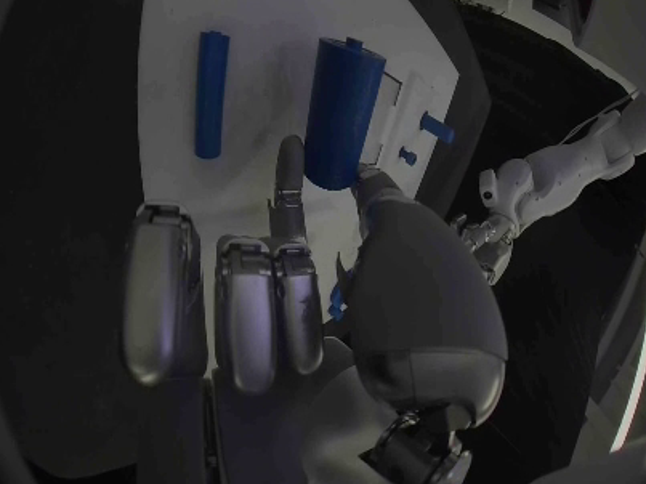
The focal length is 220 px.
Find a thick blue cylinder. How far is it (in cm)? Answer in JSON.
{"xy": [213, 47], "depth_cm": 8.1}
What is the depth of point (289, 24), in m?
0.110
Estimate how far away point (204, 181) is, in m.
0.122
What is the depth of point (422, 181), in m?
0.376
